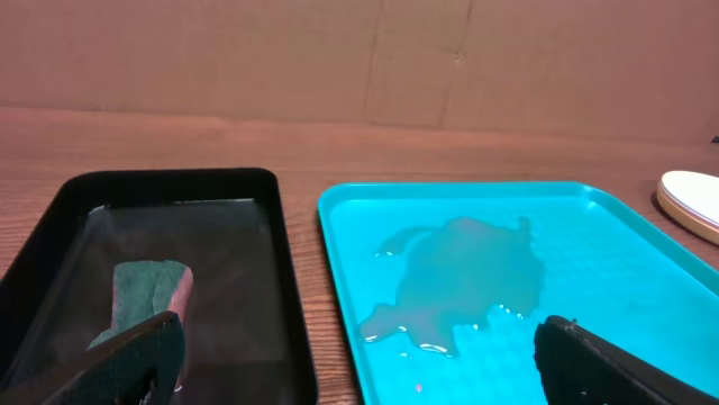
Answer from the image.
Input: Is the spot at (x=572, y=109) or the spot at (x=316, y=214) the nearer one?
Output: Depth-wise, of the spot at (x=572, y=109) and the spot at (x=316, y=214), the nearer is the spot at (x=316, y=214).
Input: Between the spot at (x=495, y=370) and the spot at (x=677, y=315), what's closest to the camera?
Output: Of the spot at (x=495, y=370) and the spot at (x=677, y=315), the shallower in depth is the spot at (x=495, y=370).
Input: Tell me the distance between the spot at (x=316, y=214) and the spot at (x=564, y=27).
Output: Measured in 3D, the distance from the spot at (x=316, y=214) to the spot at (x=564, y=27) is 0.539 m.
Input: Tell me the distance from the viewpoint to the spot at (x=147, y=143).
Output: The depth of the spot at (x=147, y=143) is 0.484 m.
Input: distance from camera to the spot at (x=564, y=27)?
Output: Looking through the camera, the spot at (x=564, y=27) is about 0.609 m away.
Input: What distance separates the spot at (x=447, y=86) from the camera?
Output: The spot at (x=447, y=86) appears at a camera distance of 0.629 m.
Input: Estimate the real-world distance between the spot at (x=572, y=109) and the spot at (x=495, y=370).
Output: The actual distance between the spot at (x=572, y=109) and the spot at (x=495, y=370) is close to 0.609 m.
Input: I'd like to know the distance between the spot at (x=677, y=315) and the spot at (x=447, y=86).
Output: Going straight from the spot at (x=677, y=315) to the spot at (x=447, y=86) covers 0.447 m.
